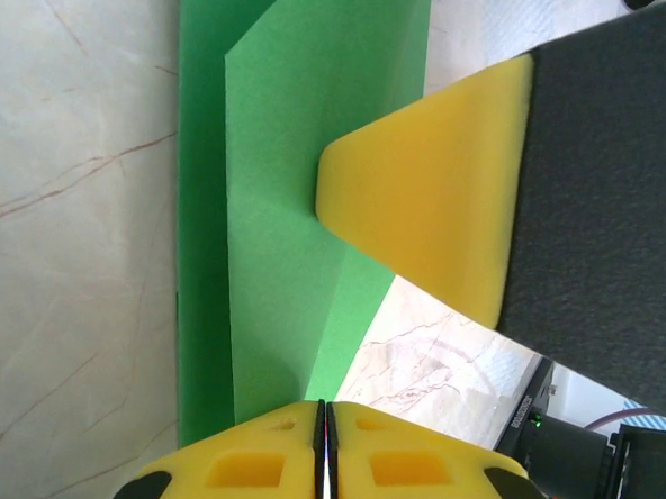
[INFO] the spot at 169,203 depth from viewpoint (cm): 7.9
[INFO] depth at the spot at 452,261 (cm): 6.2
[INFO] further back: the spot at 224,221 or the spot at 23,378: spot at 224,221
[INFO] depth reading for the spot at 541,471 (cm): 35.3
